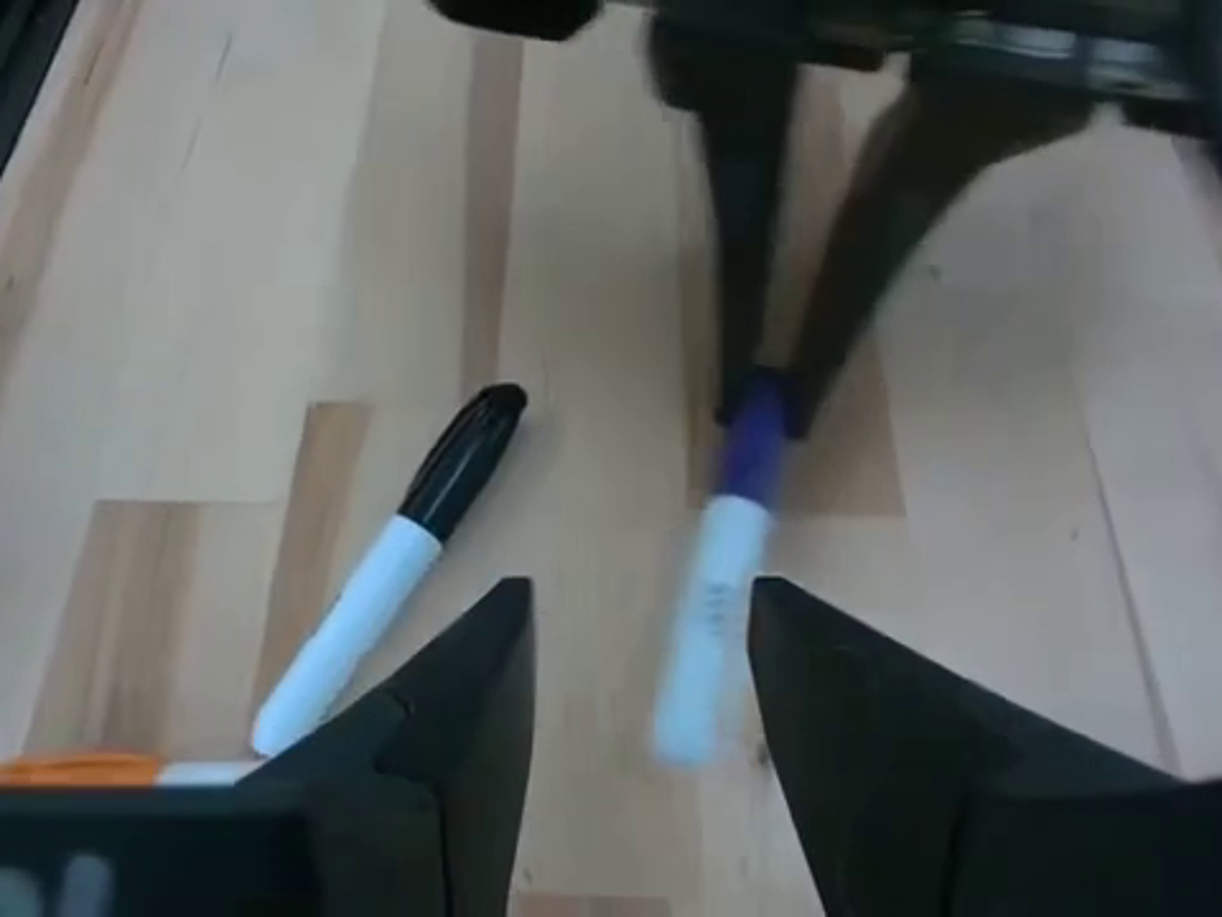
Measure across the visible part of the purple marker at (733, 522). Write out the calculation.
Actual span ~ 8.3 cm
Opposite edges: (678, 765), (767, 378)
Span in the image = sqrt((767 - 678)**2 + (765 - 378)**2) = 397 px
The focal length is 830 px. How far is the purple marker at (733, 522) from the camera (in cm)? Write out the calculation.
Depth = focal length * actual span / span in the image = 830 * 8.3 / 397 = 17.4 cm
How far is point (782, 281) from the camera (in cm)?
20.4
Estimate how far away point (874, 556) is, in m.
0.17
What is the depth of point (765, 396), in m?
0.18
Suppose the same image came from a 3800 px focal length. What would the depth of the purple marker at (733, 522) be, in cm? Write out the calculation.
Depth = focal length * actual span / span in the image = 3800 * 8.3 / 397 = 79.4 cm
